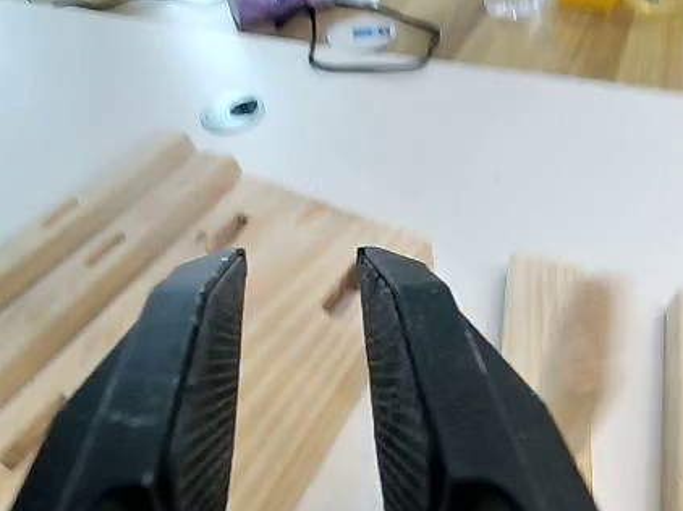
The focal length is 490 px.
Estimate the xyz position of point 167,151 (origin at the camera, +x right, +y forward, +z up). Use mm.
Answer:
(-118, 322, 71)

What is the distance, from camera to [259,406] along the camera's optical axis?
197mm

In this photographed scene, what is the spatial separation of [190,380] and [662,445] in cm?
20.3

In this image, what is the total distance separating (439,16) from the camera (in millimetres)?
467

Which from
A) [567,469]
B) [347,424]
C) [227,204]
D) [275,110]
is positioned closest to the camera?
[567,469]

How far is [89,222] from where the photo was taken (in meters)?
0.28

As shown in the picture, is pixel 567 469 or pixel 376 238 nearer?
pixel 567 469

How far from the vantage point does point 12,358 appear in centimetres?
22.2

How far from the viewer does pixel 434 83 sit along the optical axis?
14.87 inches

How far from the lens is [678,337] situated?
208 mm

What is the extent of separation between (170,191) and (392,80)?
200 mm

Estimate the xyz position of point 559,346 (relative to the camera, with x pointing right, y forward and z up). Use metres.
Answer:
(0.094, 0.225, -0.039)

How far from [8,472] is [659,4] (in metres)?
0.56

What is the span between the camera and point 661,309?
23.4 cm

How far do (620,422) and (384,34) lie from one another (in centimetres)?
35.8

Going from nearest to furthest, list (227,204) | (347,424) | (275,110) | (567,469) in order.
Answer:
(567,469) < (347,424) < (227,204) < (275,110)

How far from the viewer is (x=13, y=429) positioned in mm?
199

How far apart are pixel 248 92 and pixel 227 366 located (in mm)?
360

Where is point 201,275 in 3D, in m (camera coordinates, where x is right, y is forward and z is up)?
(-0.023, 0.079, -0.003)

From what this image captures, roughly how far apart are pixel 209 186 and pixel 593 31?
0.35 meters

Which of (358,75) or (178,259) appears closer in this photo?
(178,259)

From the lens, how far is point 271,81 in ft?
1.33

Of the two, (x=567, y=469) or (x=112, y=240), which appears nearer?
(x=567, y=469)
